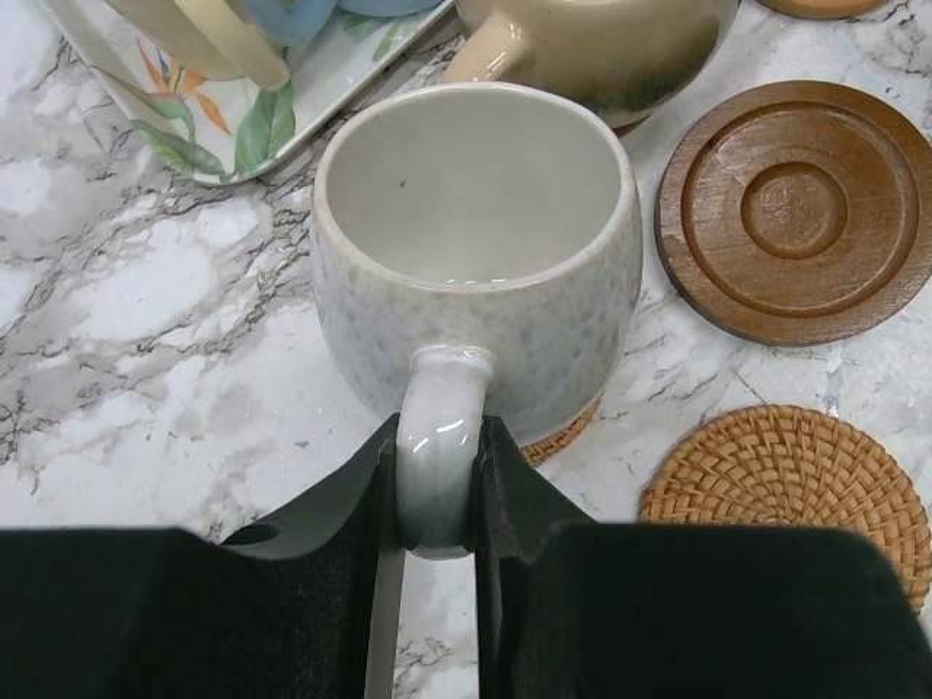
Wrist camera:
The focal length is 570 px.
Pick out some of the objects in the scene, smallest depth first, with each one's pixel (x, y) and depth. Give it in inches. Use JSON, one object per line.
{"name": "beige ceramic mug", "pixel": [619, 60], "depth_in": 7.1}
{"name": "beige ceramic mug", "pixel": [214, 40], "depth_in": 8.3}
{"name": "woven rattan coaster", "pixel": [757, 465], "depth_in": 9.0}
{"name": "brown wooden coaster", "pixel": [791, 213], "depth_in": 9.2}
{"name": "brown wooden coaster", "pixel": [536, 453], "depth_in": 9.7}
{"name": "floral serving tray", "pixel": [208, 131], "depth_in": 11.1}

